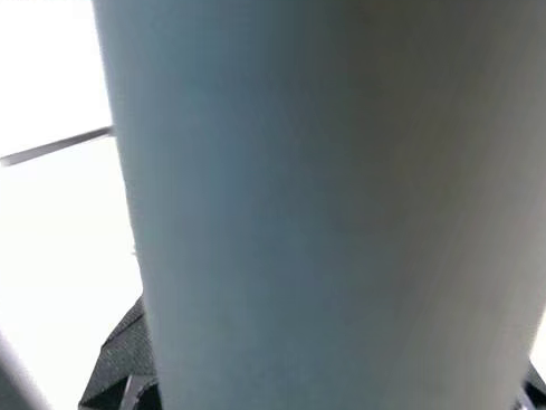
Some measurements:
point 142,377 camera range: 6.9 cm.
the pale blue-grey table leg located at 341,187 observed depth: 4.6 cm.
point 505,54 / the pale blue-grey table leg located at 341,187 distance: 1.9 cm.
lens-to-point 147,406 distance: 6.7 cm.
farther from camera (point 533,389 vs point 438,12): Point 533,389.
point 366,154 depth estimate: 4.5 cm.
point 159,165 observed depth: 5.0 cm.
